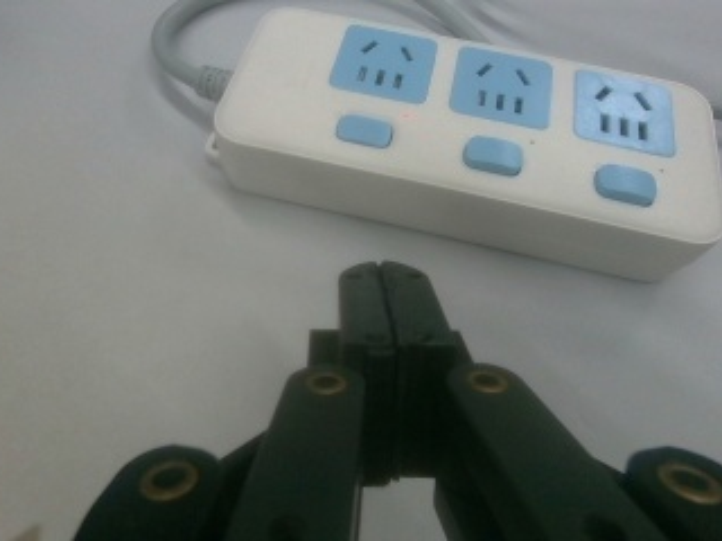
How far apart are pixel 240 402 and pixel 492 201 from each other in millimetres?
100

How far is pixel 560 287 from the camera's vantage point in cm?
17.5

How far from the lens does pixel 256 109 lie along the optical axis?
6.37 inches

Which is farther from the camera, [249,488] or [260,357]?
[260,357]

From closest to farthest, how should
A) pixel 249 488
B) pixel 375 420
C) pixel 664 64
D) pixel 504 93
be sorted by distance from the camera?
1. pixel 249 488
2. pixel 375 420
3. pixel 504 93
4. pixel 664 64

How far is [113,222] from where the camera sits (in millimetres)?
172

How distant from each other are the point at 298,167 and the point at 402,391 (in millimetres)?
100

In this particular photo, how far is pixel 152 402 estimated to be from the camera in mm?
145

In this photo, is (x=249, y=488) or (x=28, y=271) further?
(x=28, y=271)

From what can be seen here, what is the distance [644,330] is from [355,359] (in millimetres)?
132

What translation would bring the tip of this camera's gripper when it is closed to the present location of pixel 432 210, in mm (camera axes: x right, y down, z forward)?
(21, -26, 53)

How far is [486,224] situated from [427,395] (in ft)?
0.32

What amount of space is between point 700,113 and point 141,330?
205 millimetres

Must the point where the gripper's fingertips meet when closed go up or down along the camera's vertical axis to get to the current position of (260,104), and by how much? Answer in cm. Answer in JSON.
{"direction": "up", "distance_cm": 6.2}

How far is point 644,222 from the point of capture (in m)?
0.15

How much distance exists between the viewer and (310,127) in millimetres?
160

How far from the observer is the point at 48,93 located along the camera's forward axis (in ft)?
0.64

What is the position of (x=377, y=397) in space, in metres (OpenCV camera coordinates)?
(0.003, 0.021, 0.079)

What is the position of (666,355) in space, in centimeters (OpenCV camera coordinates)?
(10.1, 2.8, 16.7)

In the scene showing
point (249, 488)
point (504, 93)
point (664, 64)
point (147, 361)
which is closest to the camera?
point (249, 488)

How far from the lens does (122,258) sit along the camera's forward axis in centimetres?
16.6

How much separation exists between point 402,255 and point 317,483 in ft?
0.42

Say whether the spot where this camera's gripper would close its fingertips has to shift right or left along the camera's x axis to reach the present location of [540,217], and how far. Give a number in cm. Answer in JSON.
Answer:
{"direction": "right", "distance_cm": 5.3}

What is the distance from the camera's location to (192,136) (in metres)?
0.19

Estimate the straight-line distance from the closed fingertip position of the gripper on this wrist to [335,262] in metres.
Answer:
0.06

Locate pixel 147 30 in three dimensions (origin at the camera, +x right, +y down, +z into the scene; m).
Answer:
(-0.097, -0.109, 0.216)

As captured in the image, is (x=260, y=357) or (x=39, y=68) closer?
(x=260, y=357)
